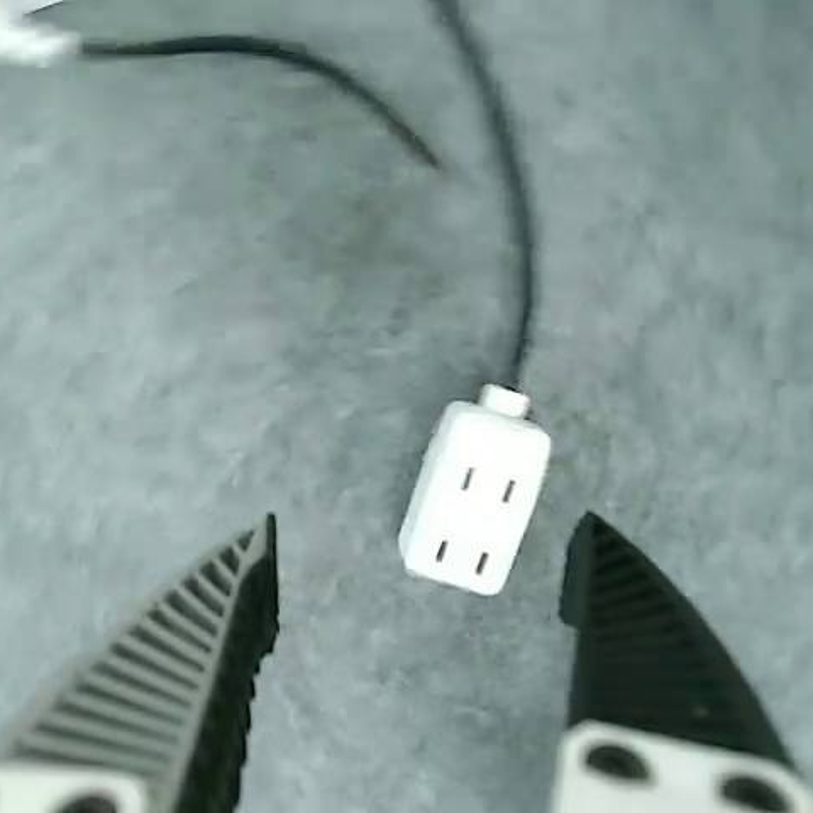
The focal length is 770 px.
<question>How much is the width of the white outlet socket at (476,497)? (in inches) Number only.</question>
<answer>1.2</answer>
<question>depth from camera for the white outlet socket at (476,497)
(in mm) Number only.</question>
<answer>194</answer>
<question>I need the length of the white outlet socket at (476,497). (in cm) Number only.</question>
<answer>5.3</answer>
